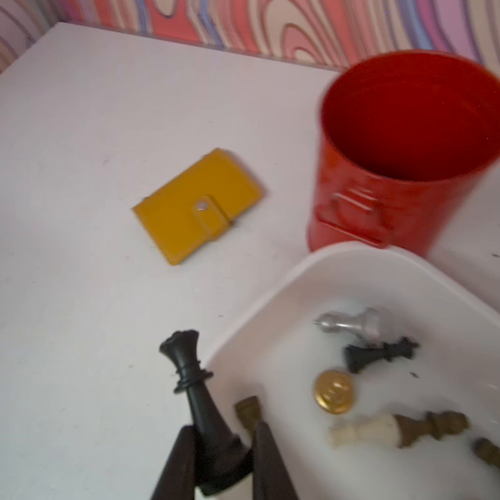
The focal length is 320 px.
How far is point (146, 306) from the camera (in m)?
0.277
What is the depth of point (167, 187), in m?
0.313
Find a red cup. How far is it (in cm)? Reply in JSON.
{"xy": [420, 117], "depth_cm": 20.2}
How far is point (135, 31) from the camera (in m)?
0.539
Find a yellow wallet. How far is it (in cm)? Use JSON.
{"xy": [185, 215], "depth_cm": 29.5}
